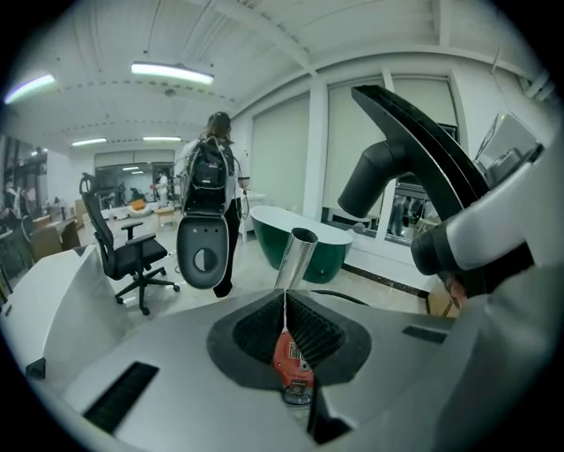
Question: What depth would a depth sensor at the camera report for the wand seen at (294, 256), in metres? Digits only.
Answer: 0.14

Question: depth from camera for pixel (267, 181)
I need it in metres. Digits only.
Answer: 2.45

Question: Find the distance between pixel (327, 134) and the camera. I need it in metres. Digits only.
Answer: 1.58

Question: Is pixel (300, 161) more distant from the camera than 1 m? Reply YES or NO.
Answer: YES

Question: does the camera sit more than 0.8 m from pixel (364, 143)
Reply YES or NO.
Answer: YES

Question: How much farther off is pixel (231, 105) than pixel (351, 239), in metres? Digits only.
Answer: 0.97

